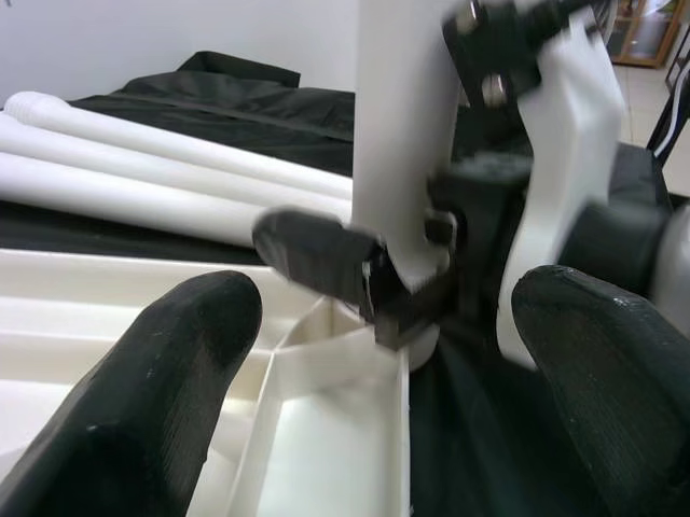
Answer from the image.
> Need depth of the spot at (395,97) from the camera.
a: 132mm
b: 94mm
a
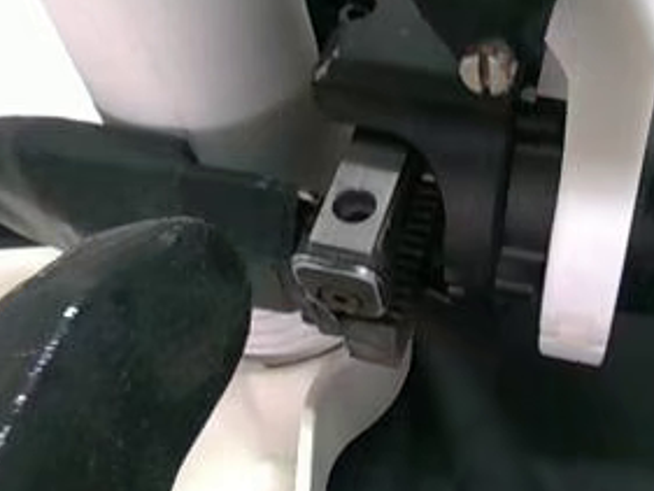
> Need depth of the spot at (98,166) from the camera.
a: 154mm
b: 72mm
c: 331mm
a
